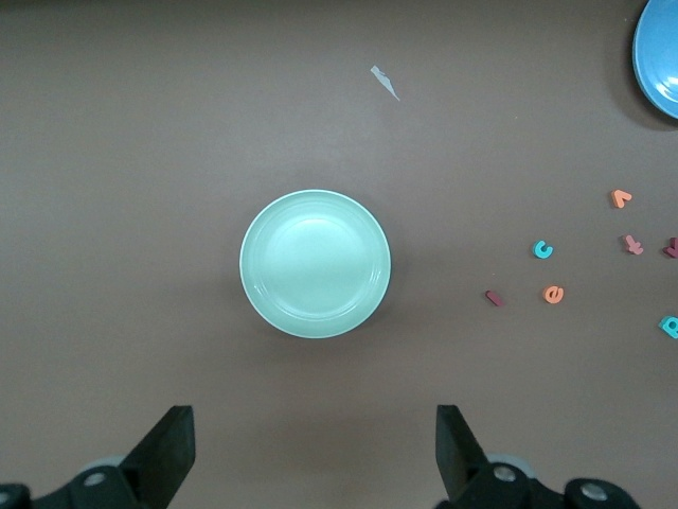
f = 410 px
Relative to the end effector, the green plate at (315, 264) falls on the left.
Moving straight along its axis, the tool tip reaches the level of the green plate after 39.7 cm.
